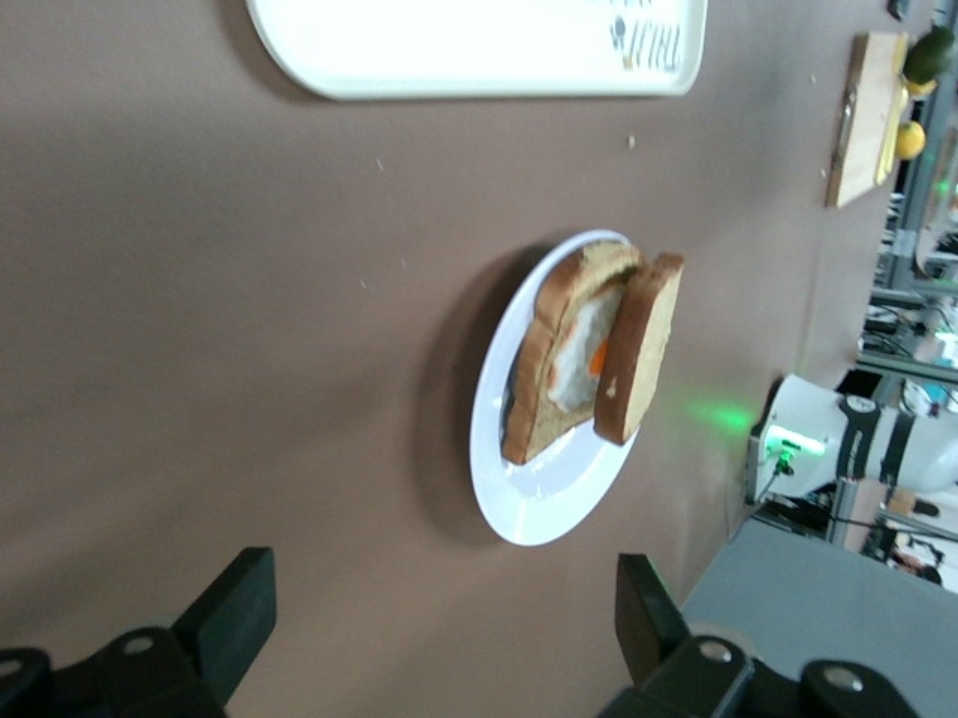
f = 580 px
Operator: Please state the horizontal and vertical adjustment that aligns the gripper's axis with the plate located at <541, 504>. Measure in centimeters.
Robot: right 5.0 centimeters, then down 5.8 centimeters
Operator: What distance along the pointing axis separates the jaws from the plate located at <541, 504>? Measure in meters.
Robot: ~0.243 meters
